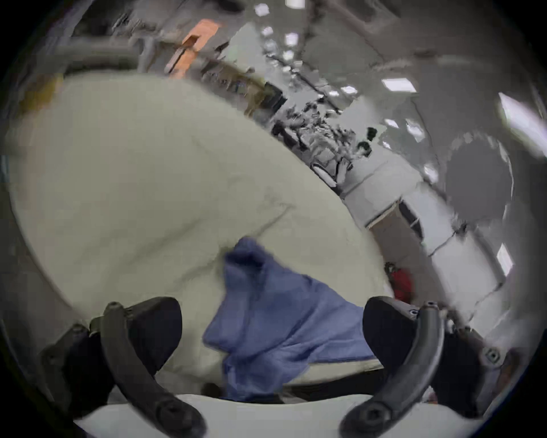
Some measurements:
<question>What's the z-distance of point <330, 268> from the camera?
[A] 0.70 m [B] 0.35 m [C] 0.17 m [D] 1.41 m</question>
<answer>B</answer>
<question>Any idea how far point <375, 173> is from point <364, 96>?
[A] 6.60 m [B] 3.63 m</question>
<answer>B</answer>
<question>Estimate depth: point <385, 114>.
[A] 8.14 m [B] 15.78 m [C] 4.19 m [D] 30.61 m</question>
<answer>C</answer>
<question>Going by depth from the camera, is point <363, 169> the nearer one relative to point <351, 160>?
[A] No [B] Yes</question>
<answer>A</answer>
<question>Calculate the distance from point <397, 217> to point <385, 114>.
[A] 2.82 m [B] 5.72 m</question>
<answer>B</answer>
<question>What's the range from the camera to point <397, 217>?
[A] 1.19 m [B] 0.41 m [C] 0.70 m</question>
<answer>A</answer>
